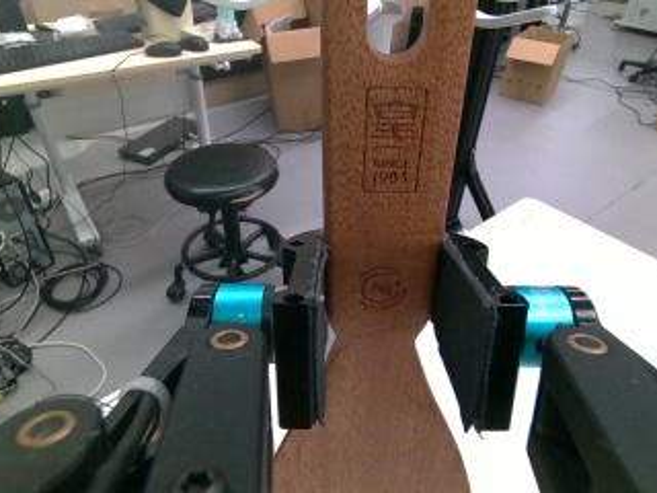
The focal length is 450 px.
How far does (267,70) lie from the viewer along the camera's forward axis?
2188mm

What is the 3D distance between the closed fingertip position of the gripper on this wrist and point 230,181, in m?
1.117

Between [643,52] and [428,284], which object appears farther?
[643,52]

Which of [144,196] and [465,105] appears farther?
[144,196]

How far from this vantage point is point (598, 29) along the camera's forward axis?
14.366ft

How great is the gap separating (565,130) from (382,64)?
2.896 meters

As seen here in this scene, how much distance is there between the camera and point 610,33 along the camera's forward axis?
4.303 metres

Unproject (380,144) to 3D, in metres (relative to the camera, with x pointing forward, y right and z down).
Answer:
(0.085, 0.010, -0.019)

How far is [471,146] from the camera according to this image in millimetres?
1499

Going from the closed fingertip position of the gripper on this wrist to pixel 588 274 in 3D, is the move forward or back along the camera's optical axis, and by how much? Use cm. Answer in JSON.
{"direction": "forward", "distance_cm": 53.9}

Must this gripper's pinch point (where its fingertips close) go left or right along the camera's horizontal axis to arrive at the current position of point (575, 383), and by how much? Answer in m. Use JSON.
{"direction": "right", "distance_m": 0.022}

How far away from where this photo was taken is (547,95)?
281.3cm

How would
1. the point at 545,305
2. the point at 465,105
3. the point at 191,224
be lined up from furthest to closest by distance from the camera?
the point at 191,224 > the point at 465,105 > the point at 545,305

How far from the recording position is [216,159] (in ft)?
4.173

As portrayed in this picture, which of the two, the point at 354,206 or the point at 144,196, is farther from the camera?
the point at 144,196

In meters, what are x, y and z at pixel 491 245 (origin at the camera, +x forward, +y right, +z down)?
(0.702, 0.259, -0.002)

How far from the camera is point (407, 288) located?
9.4cm

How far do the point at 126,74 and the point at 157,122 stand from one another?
3.853ft

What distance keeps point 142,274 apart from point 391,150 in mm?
1582

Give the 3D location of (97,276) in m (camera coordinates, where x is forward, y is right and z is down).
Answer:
(1.489, -0.767, 0.099)

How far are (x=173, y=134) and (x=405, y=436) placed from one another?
7.732 feet

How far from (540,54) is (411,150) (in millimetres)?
3059

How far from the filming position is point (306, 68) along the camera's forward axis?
217.0 cm

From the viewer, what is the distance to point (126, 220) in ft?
5.742

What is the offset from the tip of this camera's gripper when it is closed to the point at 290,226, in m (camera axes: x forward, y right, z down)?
(1.653, -0.161, -0.084)

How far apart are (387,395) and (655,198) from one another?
96.37 inches

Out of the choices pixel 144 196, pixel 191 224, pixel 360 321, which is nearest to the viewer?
pixel 360 321
